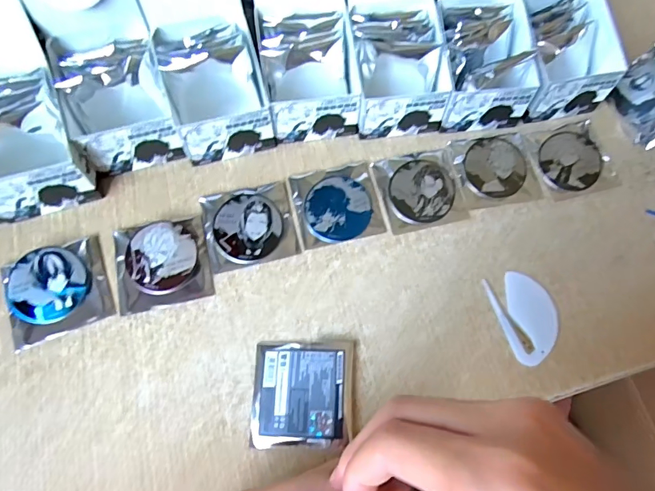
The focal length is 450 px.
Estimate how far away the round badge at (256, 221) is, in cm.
36.3
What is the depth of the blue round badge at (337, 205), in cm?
37.5
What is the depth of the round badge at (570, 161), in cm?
40.2
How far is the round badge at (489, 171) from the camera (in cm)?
39.8
